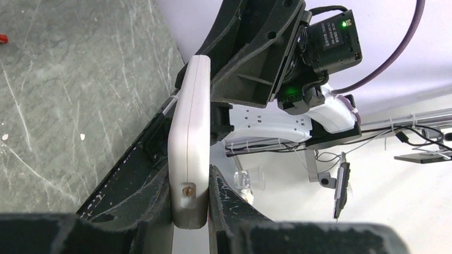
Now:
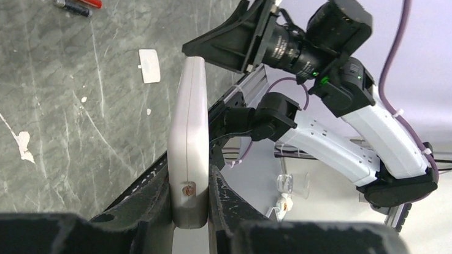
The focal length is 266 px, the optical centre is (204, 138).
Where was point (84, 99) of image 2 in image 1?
[5, 137]
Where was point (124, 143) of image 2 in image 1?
[61, 173]
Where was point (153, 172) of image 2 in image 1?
[98, 196]
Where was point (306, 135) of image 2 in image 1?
[246, 129]
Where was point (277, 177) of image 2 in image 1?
[233, 175]
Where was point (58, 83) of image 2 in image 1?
out of view
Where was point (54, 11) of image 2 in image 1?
out of view
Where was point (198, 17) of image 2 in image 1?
[120, 37]
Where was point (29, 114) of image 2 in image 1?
out of view
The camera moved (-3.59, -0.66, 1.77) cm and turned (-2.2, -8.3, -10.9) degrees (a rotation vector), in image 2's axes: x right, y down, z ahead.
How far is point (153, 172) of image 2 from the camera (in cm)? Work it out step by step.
In image 1: (98, 196)
Lens distortion: small
With the camera's turn undone = (98, 196) rotated by (2.2, 8.3, 10.9) degrees = (133, 167)
Shift in x = 133 - 153 = -20 px
Pixels from centre = 133 - 204 = -71 px
Depth = (focal length * move right - pixels from centre * move ahead) / shift = (266 * (-3.59) - (-71) * 1.77) / (-20) = (-954.94 - (-125.67)) / (-20) = -829.27 / (-20) = 41.5 cm
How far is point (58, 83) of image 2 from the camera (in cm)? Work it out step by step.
In image 1: out of view, so can't triangulate
Depth ~ 28.8 cm
